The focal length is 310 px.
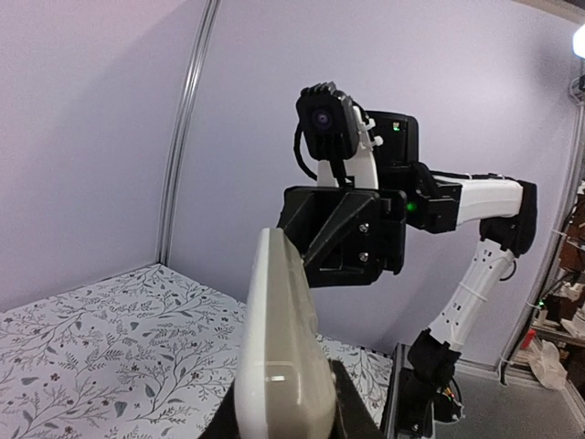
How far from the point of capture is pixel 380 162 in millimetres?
285

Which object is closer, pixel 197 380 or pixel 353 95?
pixel 197 380

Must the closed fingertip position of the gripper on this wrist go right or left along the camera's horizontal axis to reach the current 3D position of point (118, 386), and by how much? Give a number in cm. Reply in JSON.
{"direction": "left", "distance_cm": 27.2}

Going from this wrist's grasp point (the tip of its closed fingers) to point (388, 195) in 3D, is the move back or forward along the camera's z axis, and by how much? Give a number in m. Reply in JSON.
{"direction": "forward", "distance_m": 0.132}

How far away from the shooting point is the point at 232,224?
840 mm

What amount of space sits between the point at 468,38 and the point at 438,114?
21.6 centimetres

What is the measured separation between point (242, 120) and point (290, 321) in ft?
2.575

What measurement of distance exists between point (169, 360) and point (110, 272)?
377mm

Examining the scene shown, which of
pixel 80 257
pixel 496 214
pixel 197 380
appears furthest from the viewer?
pixel 80 257

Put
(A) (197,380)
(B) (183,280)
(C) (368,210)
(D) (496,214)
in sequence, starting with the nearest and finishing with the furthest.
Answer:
(C) (368,210) < (D) (496,214) < (A) (197,380) < (B) (183,280)

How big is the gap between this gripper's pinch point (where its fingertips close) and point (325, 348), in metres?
0.612

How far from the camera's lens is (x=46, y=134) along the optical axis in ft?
1.577

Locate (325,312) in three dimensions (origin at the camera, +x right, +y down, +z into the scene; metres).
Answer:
(0.091, 0.246, 0.768)

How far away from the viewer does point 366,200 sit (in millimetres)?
200

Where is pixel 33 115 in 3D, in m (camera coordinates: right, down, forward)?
(-0.496, -0.193, 0.440)

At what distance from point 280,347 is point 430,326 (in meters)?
0.512

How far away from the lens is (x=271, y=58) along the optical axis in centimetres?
75.0

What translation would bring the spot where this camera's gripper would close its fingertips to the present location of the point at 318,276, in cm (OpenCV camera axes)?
(1.6, -1.6, 8.7)

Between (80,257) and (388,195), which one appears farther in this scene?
(80,257)

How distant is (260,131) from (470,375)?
811mm

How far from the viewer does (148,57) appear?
2.191 feet

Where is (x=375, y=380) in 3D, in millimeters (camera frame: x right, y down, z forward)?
(174, 337, 562)

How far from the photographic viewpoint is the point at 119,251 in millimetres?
761

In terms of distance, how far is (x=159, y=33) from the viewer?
2.190 feet

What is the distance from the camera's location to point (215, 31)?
0.799 m

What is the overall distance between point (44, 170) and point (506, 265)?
2.906 ft

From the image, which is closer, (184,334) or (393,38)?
(184,334)
